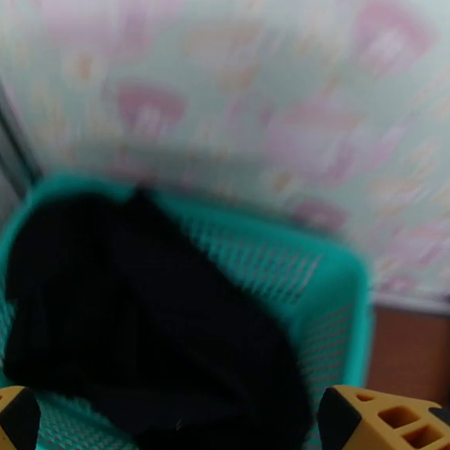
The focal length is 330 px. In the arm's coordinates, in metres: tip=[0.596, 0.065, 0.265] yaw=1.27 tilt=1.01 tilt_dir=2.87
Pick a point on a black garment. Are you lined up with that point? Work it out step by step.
Black garment: at (142, 326)
Spot straight below the gripper: (195, 413)
Offset right in the picture: about -0.052 m
Offset up in the picture: about 0.086 m
Picture right, in the arm's axes = (cos(yaw), sin(yaw)) = (cos(1.27), sin(1.27)) = (0.296, 0.955)
Picture up, in the arm's axes = (-sin(yaw), cos(yaw)) = (-0.955, 0.296)
Move = offset right * picture right + offset up * picture up = -0.052 * (0.296, 0.955) + 0.086 * (-0.955, 0.296) = (-0.098, -0.024) m
Target = tip + move = (0.596, 0.065) + (-0.098, -0.024) = (0.498, 0.041) m
Distance to move = sqrt((-0.098)^2 + (-0.024)^2) = 0.101 m
Lined up (within 0.02 m)? 0.101 >= 0.02, so no
